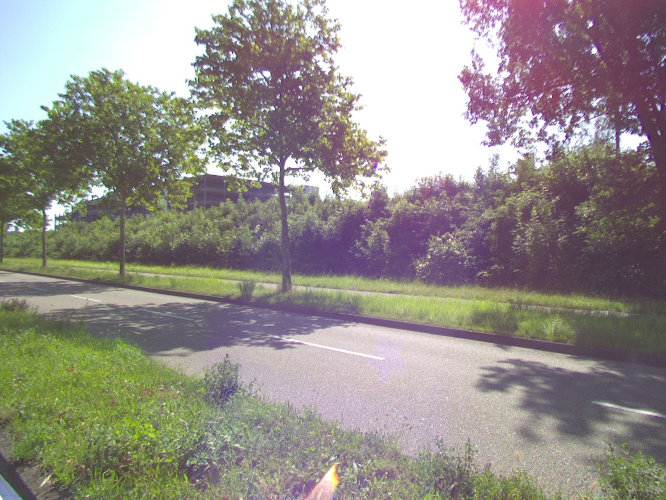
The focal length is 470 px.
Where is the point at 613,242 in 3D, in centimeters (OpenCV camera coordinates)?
(1077, -29, 1739)

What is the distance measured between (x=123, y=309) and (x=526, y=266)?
17155 mm

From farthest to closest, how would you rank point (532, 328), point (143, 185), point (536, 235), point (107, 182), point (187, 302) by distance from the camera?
1. point (107, 182)
2. point (143, 185)
3. point (536, 235)
4. point (187, 302)
5. point (532, 328)

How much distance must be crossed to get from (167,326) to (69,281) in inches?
789

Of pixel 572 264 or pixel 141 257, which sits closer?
pixel 572 264

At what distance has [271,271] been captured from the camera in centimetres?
3178

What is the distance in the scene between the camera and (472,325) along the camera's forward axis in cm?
981

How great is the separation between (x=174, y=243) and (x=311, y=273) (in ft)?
60.3

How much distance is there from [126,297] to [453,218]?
61.7 feet

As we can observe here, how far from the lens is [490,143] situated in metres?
18.9

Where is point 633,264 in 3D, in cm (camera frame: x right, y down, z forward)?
(1182, 56, 1777)

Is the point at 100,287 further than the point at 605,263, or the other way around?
the point at 100,287

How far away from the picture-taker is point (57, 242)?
245 ft

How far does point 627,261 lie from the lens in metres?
19.2

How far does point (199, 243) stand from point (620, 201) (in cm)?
3450

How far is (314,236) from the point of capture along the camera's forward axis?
106 feet

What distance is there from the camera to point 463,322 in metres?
9.99

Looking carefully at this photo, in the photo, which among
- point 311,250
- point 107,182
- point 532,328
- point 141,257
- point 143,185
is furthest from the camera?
point 141,257

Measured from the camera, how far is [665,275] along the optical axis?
17298mm

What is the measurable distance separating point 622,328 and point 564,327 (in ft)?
3.52

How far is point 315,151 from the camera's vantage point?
1734 cm

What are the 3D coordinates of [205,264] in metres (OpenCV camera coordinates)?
(-11.01, 1.25, 41.08)

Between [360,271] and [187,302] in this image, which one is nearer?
[187,302]
